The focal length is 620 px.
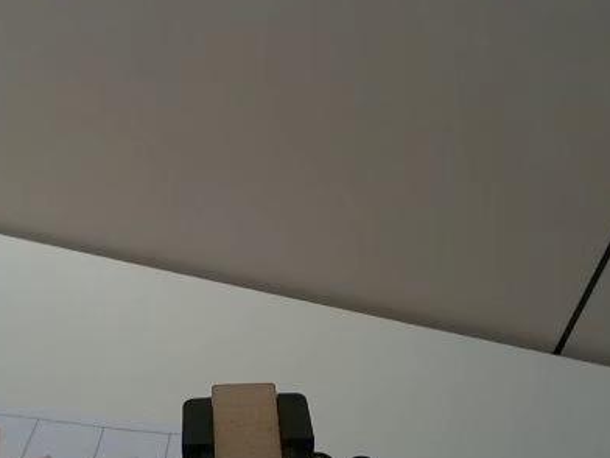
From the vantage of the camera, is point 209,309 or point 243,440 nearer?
point 243,440

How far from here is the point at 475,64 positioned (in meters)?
0.332

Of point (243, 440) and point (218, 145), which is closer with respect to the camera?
point (243, 440)

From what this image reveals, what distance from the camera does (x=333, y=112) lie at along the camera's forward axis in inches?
14.19

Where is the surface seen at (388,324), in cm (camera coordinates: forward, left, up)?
(42.9, -5.6, -6.6)

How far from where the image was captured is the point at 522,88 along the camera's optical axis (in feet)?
1.097

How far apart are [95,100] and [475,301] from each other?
27.9 centimetres

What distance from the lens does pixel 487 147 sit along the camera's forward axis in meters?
0.356

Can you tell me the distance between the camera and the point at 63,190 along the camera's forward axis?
427 mm

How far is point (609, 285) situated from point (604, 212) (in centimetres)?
5.2

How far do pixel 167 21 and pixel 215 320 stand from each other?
0.192 m

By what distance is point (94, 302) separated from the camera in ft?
1.338

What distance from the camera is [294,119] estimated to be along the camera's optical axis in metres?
0.367

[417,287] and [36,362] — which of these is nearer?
[36,362]

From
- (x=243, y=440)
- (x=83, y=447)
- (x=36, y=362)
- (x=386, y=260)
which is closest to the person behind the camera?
(x=243, y=440)

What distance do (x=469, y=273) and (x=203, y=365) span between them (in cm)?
17.9

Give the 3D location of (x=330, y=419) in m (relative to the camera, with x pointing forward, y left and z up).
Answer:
(0.362, -0.015, -0.113)

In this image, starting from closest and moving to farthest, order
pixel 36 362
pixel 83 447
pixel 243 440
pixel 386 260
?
pixel 243 440 → pixel 83 447 → pixel 36 362 → pixel 386 260

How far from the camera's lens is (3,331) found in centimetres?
37.7

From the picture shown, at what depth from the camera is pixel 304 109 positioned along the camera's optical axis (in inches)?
14.30

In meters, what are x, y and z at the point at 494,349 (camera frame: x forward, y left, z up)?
(0.422, -0.124, -0.081)

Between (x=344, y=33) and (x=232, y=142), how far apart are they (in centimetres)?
9.6

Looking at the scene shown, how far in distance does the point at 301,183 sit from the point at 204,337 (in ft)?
0.389
